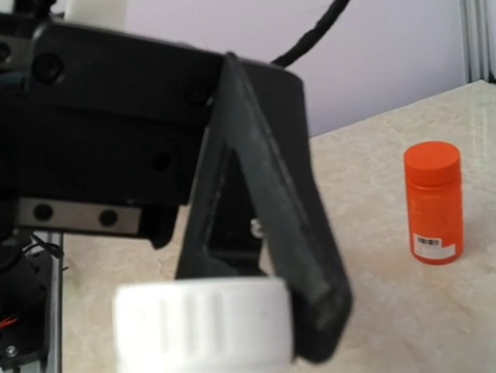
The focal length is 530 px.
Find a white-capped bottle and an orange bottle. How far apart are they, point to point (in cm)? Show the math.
White-capped bottle: at (201, 337), depth ≈ 7.2 cm
Orange bottle: at (434, 201), depth ≈ 44.4 cm
Gap in the image plane ≈ 20.5 cm
Depth gap = 44.4 - 7.2 = 37.2 cm
Straight-line distance = √(gap in the image plane² + depth gap²) = √(20.5² + 37.2²) = 42.5 cm
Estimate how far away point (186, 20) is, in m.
0.727
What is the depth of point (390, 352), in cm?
40.5
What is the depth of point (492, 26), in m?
0.795
